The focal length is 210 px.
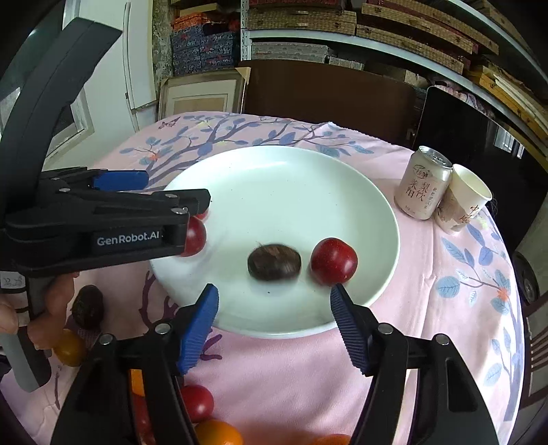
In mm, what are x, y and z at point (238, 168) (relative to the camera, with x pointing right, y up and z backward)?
(-50, 88, -275)

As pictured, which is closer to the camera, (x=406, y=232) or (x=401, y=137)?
(x=406, y=232)

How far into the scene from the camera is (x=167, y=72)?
1.00 m

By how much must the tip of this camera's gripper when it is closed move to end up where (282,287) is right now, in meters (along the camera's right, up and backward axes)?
(0.005, -0.009, -0.045)

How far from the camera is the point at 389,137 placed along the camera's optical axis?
81.1 centimetres

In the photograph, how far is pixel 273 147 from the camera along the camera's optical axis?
284 mm

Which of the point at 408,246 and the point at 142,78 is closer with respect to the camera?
the point at 408,246

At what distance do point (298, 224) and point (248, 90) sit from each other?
1.02 meters

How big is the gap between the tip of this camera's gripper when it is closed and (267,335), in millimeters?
29

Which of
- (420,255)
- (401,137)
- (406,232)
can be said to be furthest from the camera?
(401,137)

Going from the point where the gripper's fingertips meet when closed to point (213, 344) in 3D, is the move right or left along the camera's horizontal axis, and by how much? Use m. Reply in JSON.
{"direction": "left", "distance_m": 0.049}

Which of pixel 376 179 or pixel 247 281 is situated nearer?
pixel 247 281

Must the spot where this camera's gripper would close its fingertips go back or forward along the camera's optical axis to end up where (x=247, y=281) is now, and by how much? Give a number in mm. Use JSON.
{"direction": "forward", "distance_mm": 48}

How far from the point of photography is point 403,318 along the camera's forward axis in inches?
6.15

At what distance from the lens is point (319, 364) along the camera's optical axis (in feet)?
0.45

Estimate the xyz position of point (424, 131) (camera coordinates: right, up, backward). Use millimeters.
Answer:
(634, 433, -653)

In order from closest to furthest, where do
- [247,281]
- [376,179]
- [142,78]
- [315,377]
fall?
1. [315,377]
2. [247,281]
3. [376,179]
4. [142,78]

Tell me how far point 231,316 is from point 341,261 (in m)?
0.09

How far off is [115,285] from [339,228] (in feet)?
0.81

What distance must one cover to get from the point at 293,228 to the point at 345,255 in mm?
77

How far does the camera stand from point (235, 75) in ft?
2.77

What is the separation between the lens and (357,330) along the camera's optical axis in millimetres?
77

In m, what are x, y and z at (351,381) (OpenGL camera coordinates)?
(0.059, -0.113, -0.125)

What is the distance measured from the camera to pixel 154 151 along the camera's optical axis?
13.99 inches

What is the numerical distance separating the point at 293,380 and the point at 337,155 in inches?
13.11

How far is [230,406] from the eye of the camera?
112 mm

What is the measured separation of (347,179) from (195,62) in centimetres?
137.1
